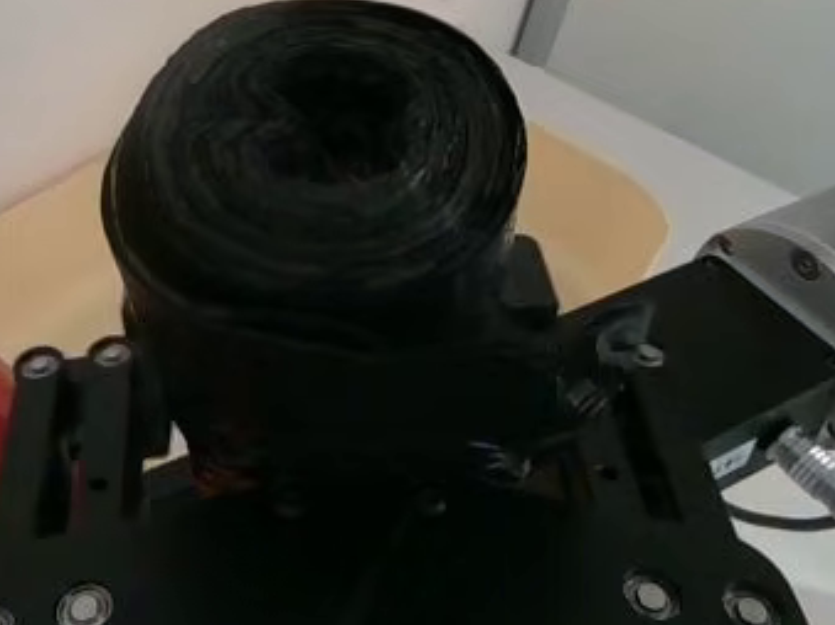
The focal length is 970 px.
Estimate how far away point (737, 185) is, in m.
0.812
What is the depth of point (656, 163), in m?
0.805
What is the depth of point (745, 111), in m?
0.839
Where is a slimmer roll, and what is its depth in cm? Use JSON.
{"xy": [348, 198], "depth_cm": 10.3}
